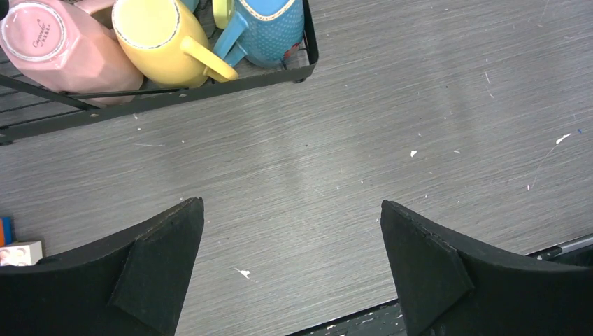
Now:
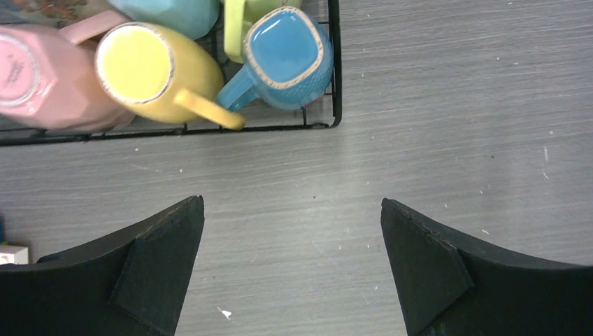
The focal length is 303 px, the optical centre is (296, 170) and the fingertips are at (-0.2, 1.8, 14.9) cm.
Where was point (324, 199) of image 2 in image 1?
[315, 145]
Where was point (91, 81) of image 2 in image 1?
[107, 42]
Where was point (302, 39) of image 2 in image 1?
out of view
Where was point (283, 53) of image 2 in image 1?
out of view
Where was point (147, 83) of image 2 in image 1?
[157, 30]
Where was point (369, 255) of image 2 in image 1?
[364, 190]
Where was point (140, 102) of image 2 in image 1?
[154, 47]
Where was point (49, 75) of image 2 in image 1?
[75, 31]
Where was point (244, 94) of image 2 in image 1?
[236, 45]
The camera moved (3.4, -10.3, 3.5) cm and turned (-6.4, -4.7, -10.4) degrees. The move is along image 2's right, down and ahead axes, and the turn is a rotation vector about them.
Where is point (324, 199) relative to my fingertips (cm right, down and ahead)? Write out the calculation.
In image 1: (315, 145)
Lens distortion: small
Without the rotation = (315, 145) rotated by (6.4, 4.7, 10.4) degrees = (348, 116)
Disparity in y = 116 - 199 = -83 px
Pixels from centre = 116 - 170 = -54 px
Depth = (focal length × move down - pixels from centre × move ahead) / disparity = (303 × (-10.3) - (-54) × 3.5) / (-83) = (-3120.9 - (-189)) / (-83) = -2931.9 / (-83) = 35.3 cm
Right of the camera = (x - centre x) × depth / focal length = (324 - 296) × 35.3 / 303 = 3.3 cm
Down from the camera = (y - centre y) × depth / focal length = (199 - 170) × 35.3 / 303 = 3.4 cm
From the fingertips = (right, down, depth) - fingertips = (3.3, 3.4, 35.3) - (-0.2, 1.8, 14.9) = (3.5, 1.6, 20.4) cm
Would the fingertips close on that exact spot? no
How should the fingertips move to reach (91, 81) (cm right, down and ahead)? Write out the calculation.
In image 1: (107, 42)
Lens distortion: small
Without the rotation = (107, 42) rotated by (6.4, 4.7, 10.4) degrees = (159, -24)
Disparity in y = -24 - 81 = -105 px
Pixels from centre = -24 - 170 = -194 px
Depth = (focal length × move down - pixels from centre × move ahead) / disparity = (303 × (-10.3) - (-194) × 3.5) / (-105) = (-3120.9 - (-679)) / (-105) = -2441.9 / (-105) = 23.3 cm
Right of the camera ≈ -16.0 cm
Down from the camera ≈ -6.9 cm
From the fingertips = (right, down, depth) - fingertips = (-16.0, -6.9, 23.3) - (-0.2, 1.8, 14.9) = (-15.8, -8.7, 8.4) cm
Would the fingertips close on that exact spot? no
